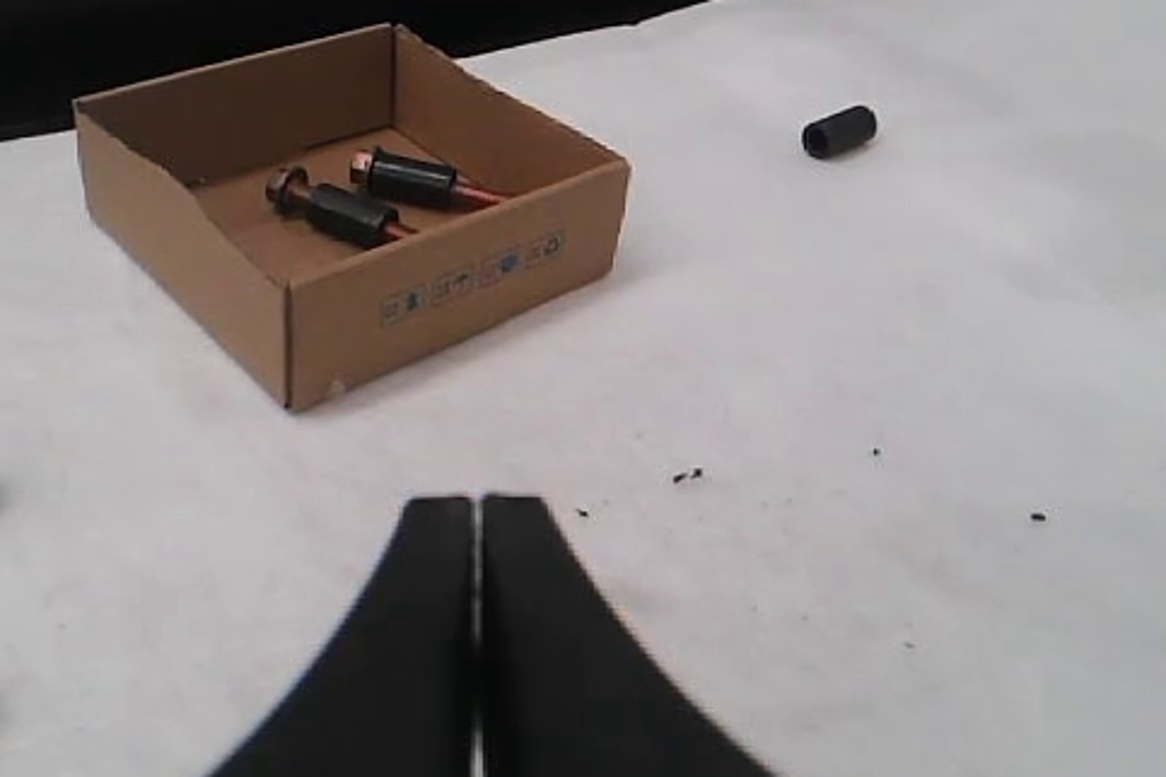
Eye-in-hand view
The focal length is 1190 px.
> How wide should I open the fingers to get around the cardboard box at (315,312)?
17.5 centimeters
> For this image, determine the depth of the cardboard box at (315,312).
36.9 centimeters
